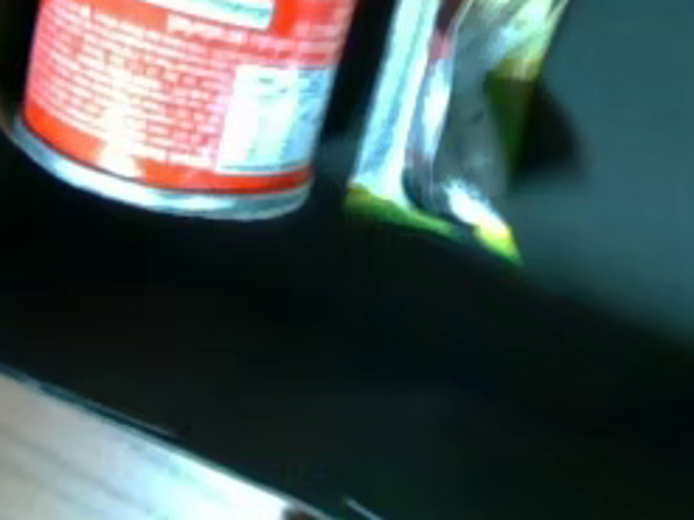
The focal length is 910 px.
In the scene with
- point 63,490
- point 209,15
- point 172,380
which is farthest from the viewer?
point 63,490

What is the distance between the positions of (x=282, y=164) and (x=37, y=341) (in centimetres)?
7.0

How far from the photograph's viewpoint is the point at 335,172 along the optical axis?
0.819 ft

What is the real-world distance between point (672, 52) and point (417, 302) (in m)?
0.094

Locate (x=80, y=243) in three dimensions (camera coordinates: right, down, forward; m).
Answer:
(-0.075, -0.005, 0.265)

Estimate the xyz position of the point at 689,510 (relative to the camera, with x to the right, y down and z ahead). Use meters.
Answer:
(0.085, 0.062, 0.222)

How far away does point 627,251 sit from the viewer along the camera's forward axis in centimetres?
23.3

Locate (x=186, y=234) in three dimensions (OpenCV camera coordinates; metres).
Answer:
(-0.046, -0.007, 0.269)

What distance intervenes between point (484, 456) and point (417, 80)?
0.301 feet

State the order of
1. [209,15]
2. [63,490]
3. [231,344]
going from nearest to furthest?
1. [209,15]
2. [231,344]
3. [63,490]

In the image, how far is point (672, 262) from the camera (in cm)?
23.0

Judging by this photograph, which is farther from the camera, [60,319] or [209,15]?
[60,319]

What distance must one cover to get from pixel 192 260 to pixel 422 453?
9.5cm

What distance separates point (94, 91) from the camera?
0.613ft

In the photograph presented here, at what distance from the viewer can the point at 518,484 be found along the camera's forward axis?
21.5 cm

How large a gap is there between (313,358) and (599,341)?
0.077 meters

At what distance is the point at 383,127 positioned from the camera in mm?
216

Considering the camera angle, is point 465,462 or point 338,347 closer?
point 465,462

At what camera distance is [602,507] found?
8.47 inches

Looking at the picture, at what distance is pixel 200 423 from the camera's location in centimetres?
20.3

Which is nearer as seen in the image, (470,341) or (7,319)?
(7,319)

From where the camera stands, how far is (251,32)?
0.600 ft

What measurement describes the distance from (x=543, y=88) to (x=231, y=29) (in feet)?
0.280
